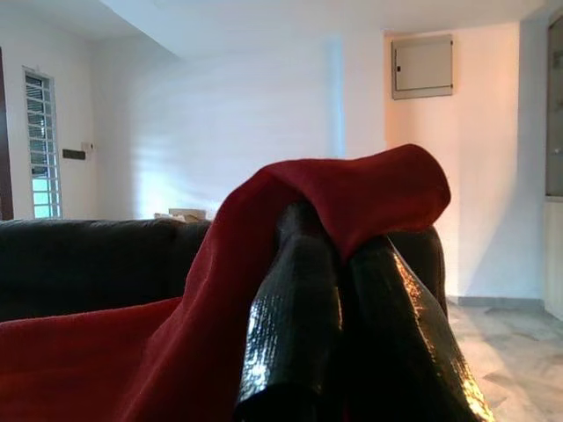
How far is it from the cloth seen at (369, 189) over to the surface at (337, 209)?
approximately 10 mm

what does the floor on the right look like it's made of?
it looks like pale, marble-style stone or tile.

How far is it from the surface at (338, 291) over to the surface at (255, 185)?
approximately 46 mm

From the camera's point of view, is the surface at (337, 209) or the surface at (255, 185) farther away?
the surface at (255, 185)

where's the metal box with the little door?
it's high up on the wall on the right side of the room.

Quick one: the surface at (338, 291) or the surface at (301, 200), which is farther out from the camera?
the surface at (301, 200)

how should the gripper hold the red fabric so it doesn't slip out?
pinch a thick fold firmly and lift slowly

